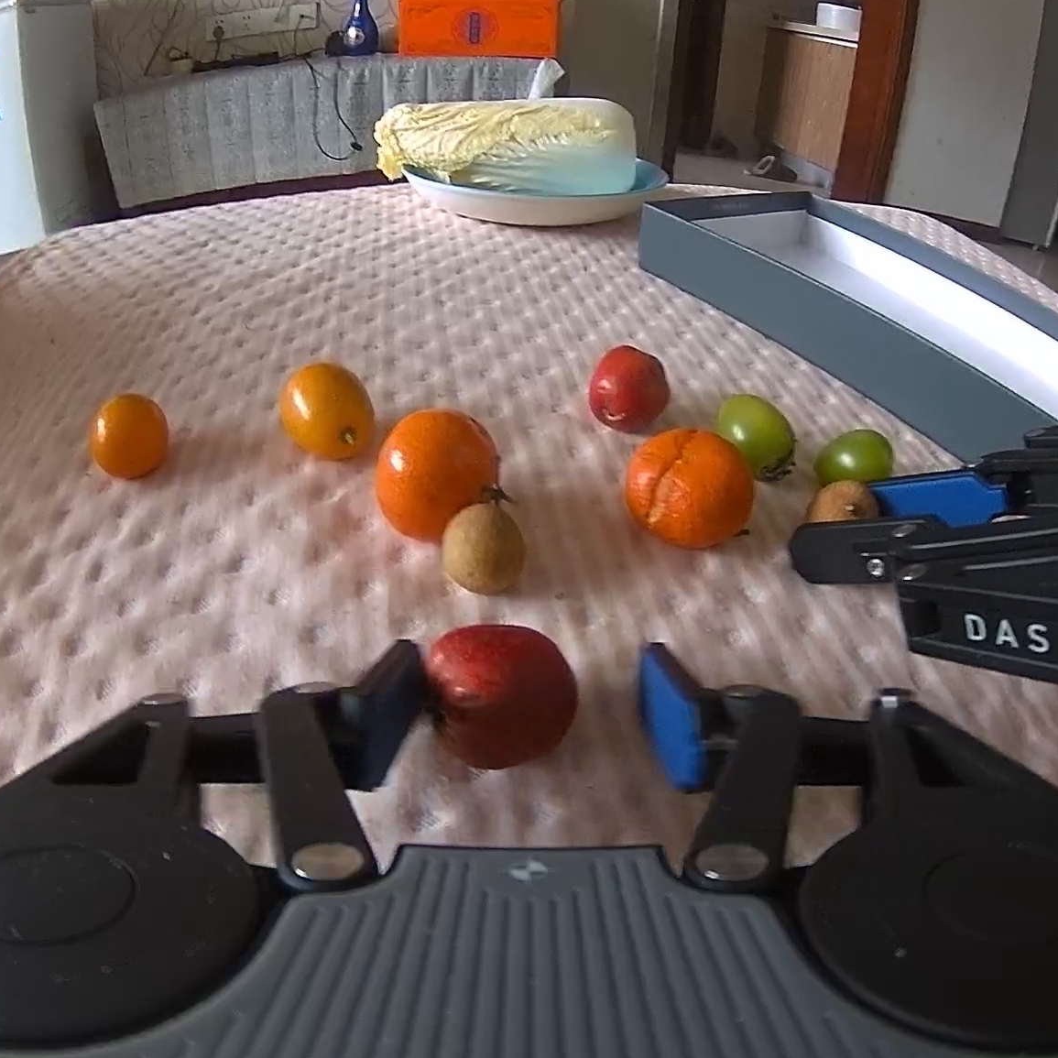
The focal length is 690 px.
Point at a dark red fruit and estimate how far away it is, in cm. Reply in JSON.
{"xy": [507, 694], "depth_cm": 13.7}
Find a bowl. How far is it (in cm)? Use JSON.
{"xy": [534, 209], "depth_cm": 43.2}
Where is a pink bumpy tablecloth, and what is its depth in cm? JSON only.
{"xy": [259, 291], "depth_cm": 35.5}
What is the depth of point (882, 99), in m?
2.110
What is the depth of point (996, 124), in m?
2.183
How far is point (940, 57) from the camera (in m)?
1.964
